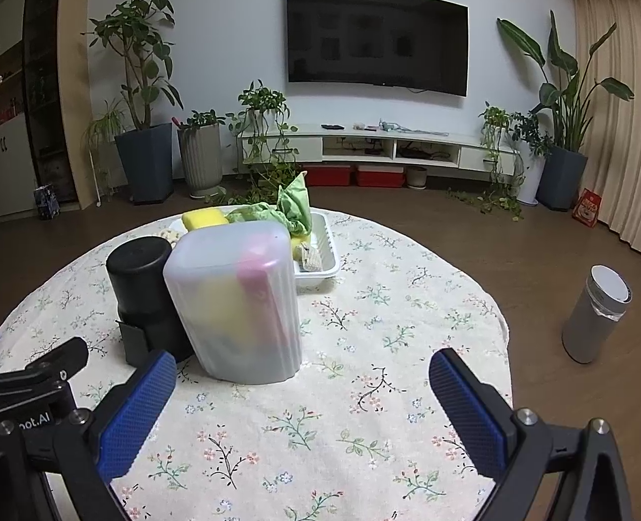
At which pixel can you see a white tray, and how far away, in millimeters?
[328, 259], 428 millimeters

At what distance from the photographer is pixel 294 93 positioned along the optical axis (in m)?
1.961

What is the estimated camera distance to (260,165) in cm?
185.1

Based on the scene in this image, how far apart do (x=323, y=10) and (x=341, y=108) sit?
763 millimetres

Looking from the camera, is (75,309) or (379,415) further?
(75,309)

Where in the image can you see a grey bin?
(594, 316)

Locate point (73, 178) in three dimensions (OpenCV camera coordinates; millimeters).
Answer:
(-1931, -656, 1796)

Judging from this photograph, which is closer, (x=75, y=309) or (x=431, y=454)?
(x=431, y=454)

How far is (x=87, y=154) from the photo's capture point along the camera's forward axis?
1878 millimetres

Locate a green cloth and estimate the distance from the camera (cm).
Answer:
(285, 211), 44.7 cm

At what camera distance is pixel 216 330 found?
0.781 feet

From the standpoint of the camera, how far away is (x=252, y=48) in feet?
5.770

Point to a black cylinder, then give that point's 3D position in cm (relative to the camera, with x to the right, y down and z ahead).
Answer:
[145, 292], at (-15.4, 2.8, 24.1)

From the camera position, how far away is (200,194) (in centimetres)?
193.7

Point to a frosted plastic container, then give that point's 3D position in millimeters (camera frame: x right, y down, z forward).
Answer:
(240, 301), at (-60, 31, 227)

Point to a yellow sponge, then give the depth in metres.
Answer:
(202,218), 0.422 metres

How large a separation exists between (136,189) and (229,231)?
2.056m

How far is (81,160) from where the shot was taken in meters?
1.829

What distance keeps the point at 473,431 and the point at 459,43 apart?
100.46 inches

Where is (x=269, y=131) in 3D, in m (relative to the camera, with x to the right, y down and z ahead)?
(-0.312, -0.814, 1.815)

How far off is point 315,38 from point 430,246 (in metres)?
1.587

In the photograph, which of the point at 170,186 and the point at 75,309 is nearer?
the point at 75,309

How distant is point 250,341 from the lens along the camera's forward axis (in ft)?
0.800
